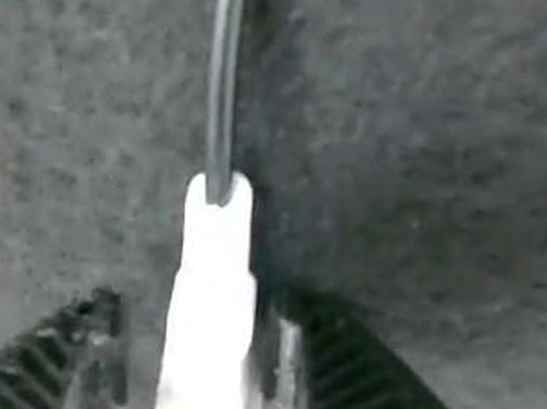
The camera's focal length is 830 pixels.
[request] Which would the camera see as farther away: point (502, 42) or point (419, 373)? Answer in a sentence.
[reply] Of point (502, 42) and point (419, 373), the one with the larger depth is point (419, 373).
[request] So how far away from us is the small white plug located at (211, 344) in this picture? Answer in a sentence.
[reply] Looking through the camera, the small white plug located at (211, 344) is about 4.3 inches away.
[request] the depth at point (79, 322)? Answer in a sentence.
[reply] The depth at point (79, 322) is 4.6 inches.
